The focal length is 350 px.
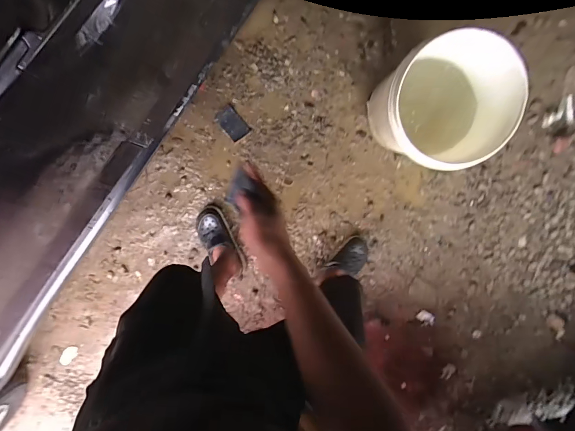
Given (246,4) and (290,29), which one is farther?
(290,29)

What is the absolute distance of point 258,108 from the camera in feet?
3.720

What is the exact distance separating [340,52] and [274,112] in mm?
274

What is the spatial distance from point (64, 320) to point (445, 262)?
1329mm

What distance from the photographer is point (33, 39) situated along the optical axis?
1.091 feet

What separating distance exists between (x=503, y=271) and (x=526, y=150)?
16.33 inches

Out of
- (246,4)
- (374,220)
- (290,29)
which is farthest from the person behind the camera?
(374,220)

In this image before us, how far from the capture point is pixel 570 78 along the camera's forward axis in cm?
107.3

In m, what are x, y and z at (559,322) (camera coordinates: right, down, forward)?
(0.958, 0.379, 1.251)

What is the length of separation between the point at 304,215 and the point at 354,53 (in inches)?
21.03

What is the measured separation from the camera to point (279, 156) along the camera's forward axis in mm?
1158

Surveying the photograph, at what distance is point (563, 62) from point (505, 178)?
1.263 feet

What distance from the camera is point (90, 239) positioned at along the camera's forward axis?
0.880m

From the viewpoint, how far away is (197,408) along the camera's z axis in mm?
497

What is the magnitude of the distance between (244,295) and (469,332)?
80.7cm

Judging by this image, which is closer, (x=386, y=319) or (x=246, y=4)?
(x=246, y=4)

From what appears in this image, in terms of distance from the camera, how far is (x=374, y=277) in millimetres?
1235

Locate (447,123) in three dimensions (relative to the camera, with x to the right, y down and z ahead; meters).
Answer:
(0.431, -0.248, 0.956)

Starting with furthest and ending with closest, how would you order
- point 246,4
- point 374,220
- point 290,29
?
point 374,220, point 290,29, point 246,4

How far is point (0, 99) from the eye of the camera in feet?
1.118

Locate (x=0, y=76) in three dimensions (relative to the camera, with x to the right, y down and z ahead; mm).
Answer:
(-267, -130, 330)

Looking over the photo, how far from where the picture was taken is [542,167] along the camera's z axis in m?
1.155

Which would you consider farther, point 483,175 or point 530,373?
point 530,373
